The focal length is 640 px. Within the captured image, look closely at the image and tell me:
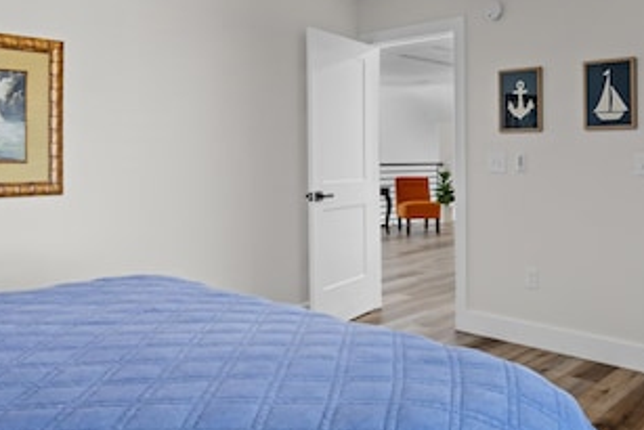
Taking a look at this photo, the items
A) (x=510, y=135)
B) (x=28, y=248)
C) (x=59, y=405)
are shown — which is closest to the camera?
(x=59, y=405)

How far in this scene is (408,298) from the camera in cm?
519

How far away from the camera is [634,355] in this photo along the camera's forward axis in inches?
134

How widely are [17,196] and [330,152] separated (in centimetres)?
193

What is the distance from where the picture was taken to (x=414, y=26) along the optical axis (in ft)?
14.2

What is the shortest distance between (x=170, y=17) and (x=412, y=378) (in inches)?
117

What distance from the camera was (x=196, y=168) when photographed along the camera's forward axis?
12.6 feet

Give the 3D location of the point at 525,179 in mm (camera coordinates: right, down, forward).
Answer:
(1265, -223, 3832)

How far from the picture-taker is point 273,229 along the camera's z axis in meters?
4.25

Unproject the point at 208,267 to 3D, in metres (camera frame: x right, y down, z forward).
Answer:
(-0.66, 0.30, 3.95)

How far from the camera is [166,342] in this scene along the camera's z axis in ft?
5.35

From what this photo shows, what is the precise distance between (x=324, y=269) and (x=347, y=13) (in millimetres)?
1886

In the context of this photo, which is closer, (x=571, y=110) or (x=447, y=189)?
(x=571, y=110)

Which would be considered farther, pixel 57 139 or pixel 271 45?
pixel 271 45

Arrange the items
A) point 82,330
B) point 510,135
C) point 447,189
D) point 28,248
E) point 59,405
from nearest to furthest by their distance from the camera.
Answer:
point 59,405, point 82,330, point 28,248, point 510,135, point 447,189

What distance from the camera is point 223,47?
3.92m

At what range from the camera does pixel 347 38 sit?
4.45 meters

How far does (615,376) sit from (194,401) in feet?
9.30

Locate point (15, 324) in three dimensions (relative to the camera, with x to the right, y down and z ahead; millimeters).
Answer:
(-834, 291, 1904)

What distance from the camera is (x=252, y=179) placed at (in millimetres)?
4122

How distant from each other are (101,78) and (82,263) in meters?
0.96

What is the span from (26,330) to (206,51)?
7.84 feet

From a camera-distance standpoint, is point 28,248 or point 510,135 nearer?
point 28,248
